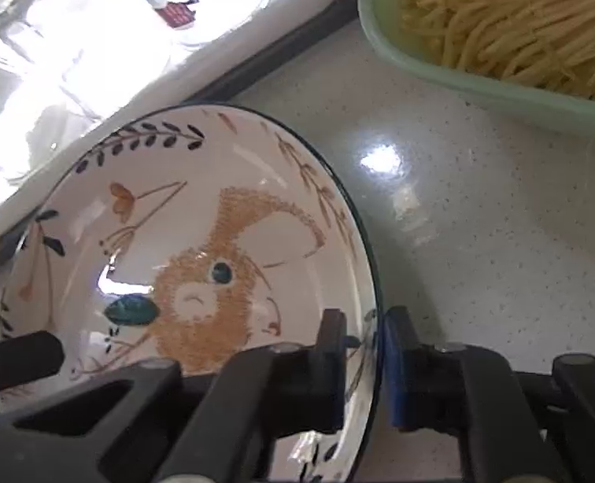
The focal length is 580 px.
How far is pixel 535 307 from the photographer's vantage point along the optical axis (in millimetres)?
171

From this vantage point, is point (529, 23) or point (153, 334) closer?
point (529, 23)

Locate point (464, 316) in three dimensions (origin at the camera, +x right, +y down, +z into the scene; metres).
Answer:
(0.054, 0.025, 0.182)

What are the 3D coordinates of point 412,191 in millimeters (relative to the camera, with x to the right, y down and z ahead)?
(41, -18, 202)

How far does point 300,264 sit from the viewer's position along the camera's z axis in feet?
0.664

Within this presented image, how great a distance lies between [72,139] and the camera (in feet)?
0.952

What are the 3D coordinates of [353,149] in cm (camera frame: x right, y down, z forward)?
(2.1, -3.5, 21.8)

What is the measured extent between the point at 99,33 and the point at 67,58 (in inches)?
0.88

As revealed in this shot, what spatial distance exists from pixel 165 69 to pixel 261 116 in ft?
0.283

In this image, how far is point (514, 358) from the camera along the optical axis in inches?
6.71

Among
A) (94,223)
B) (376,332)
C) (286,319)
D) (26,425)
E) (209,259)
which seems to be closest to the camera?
(26,425)

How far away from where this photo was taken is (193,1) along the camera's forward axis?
0.244 m

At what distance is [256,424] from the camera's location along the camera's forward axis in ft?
0.248

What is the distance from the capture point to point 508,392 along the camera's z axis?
0.079 metres

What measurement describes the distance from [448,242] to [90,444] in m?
0.148

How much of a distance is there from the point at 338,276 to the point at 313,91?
88 mm

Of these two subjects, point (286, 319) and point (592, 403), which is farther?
point (286, 319)

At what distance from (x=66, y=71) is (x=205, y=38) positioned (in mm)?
85

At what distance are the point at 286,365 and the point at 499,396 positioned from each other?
0.037 m

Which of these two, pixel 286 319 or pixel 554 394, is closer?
pixel 554 394

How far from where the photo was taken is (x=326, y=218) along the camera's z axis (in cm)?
18.7

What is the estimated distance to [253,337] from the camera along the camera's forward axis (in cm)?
20.8

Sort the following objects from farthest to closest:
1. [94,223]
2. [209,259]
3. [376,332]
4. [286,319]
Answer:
[94,223] → [209,259] → [286,319] → [376,332]
